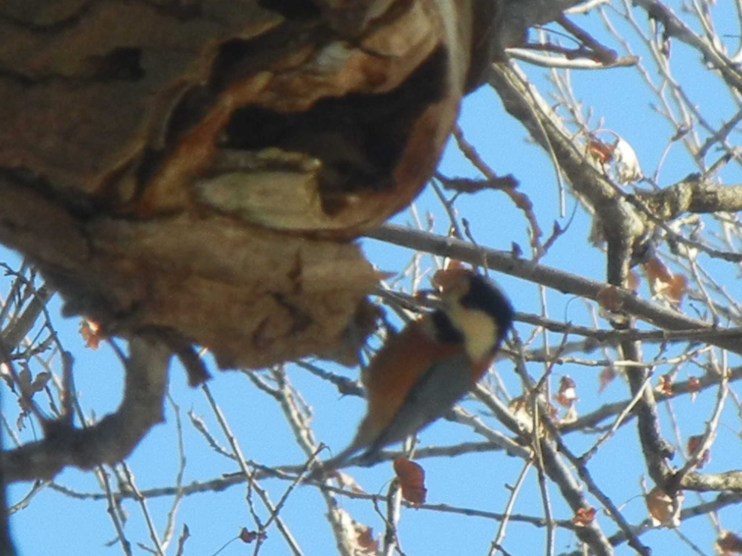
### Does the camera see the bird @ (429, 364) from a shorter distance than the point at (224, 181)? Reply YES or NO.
NO

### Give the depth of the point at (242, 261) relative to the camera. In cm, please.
59 centimetres

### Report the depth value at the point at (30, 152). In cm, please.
56 centimetres

